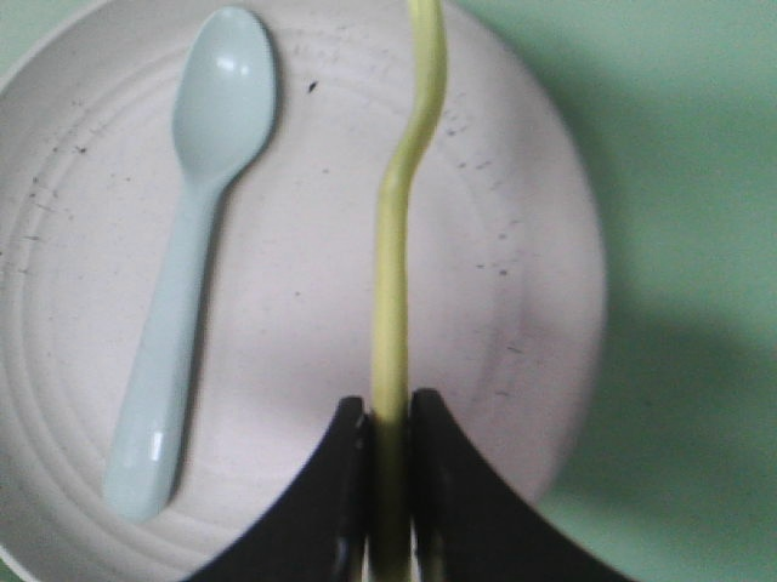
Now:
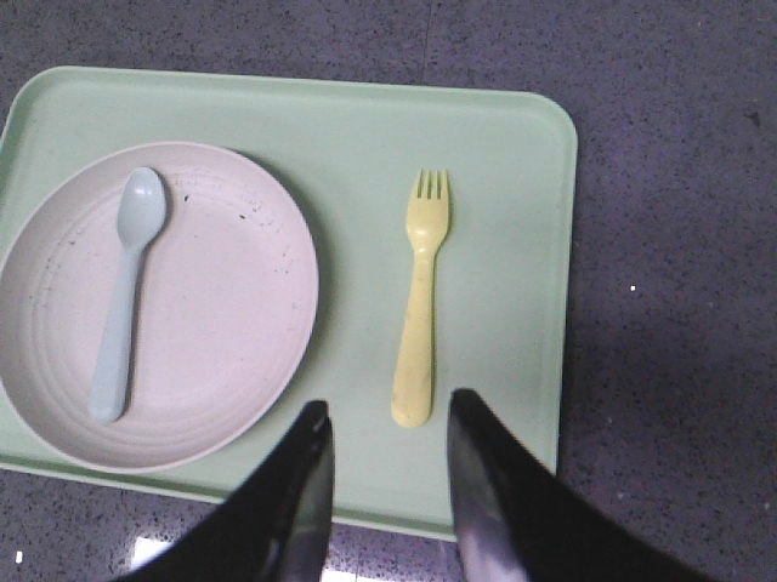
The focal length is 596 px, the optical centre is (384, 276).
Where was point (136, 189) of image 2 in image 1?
[218, 57]
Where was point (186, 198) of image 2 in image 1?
[312, 87]
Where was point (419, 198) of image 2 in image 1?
out of view
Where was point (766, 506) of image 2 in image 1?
out of view
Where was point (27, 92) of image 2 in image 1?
out of view
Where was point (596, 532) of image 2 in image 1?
on the gripper
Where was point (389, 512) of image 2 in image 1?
out of view
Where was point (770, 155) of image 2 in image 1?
out of view
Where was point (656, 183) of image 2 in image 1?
out of view
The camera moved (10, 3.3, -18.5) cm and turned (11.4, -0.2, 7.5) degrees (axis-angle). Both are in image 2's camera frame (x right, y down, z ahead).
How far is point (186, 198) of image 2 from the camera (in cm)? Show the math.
Same point in image 1: (312, 87)
Lens distortion: small
With the camera's turn undone = (312, 87) rotated by (-11.4, 0.2, -7.5) degrees = (301, 221)
Shift in x = 301 - 186 = 115 px
Pixels from centre = 301 - 384 = -83 px
Depth = (focal length * move right - pixels from centre * move ahead) / shift = (596 * 10 - (-83) * (-18.5)) / 115 = (5960 - 1535.5) / 115 = 4424.5 / 115 = 38.5 cm
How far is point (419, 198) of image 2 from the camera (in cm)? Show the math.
Same point in image 1: out of view, so can't triangulate
Depth ≈ 36.8 cm
